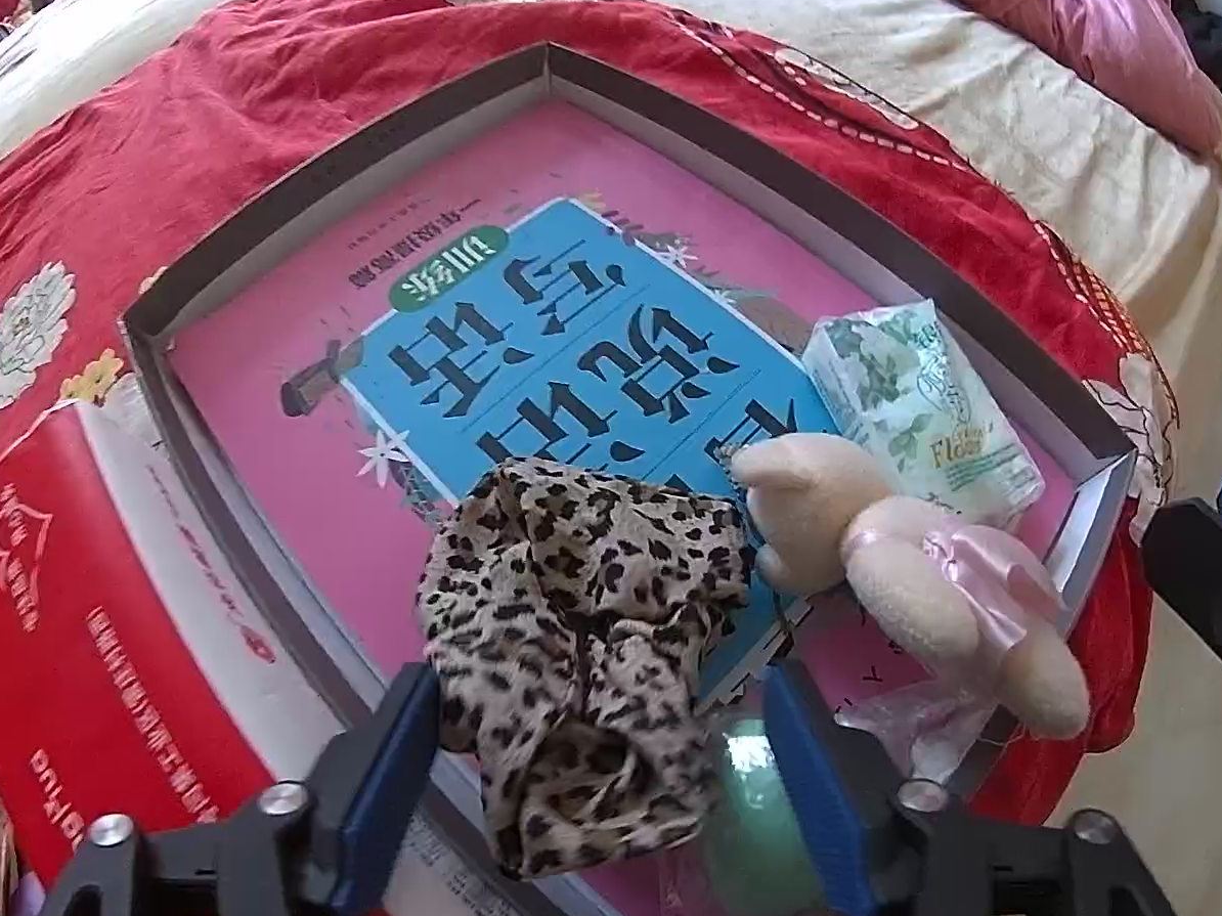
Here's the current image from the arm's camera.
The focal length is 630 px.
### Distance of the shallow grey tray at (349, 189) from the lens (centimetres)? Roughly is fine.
The depth is 22 centimetres.

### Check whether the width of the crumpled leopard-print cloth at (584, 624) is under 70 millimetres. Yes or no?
yes

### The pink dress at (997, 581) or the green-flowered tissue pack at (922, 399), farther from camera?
My answer is the green-flowered tissue pack.

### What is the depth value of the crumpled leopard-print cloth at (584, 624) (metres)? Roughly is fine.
It's about 0.13 metres away.

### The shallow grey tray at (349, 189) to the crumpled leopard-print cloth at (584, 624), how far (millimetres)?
209 millimetres

